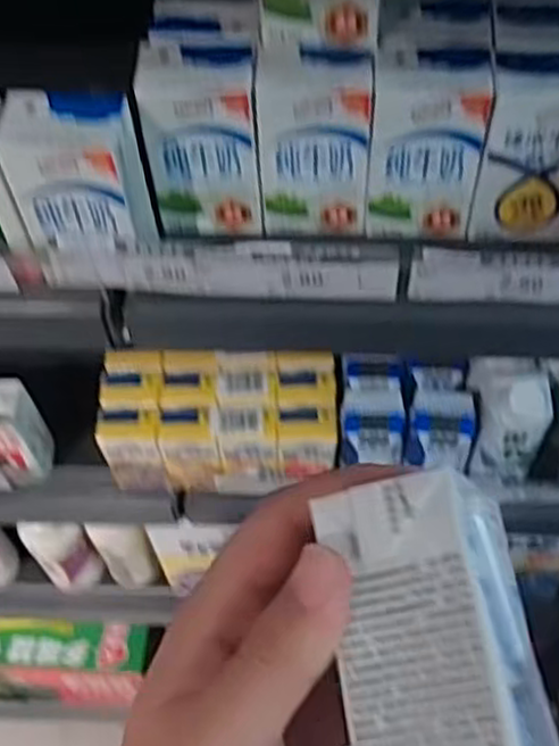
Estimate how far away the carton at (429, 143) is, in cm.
49.9
